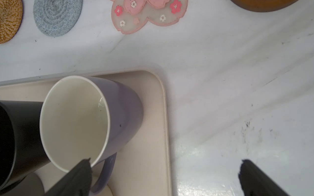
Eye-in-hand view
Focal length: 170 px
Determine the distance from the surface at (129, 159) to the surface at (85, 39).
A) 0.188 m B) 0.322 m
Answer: A) 0.188 m
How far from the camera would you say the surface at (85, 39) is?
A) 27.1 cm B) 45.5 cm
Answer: A) 27.1 cm
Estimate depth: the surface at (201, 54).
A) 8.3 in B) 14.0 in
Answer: A) 8.3 in
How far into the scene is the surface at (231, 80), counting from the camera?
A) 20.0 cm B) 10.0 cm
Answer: A) 20.0 cm
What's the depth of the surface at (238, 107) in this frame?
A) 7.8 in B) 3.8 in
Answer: A) 7.8 in
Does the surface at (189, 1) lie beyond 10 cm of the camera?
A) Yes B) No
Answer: A) Yes
